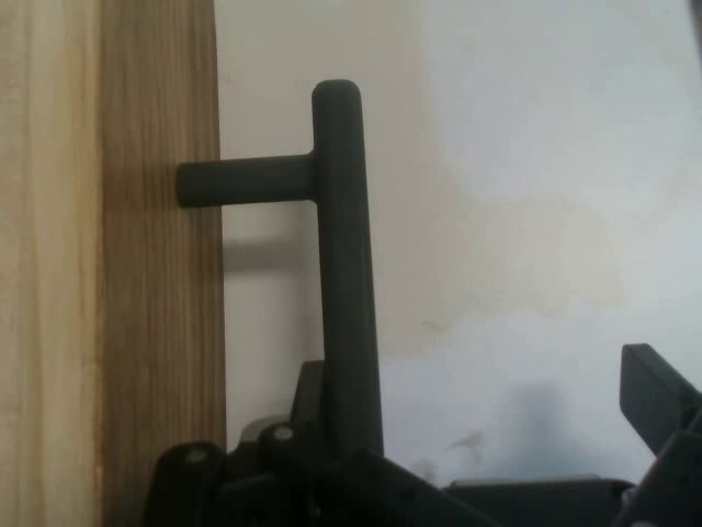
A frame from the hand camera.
What's the camera's distance to point (292, 141)? Round it. Tell me briefly.
27 cm from the camera.

What's the camera depth reading for point (181, 188)? Round it. Tell me briefly.
Close to 18 cm.

How far away does point (491, 254) sit from the point where this was shot? Round it. Tell me briefly.
The depth is 25 cm.

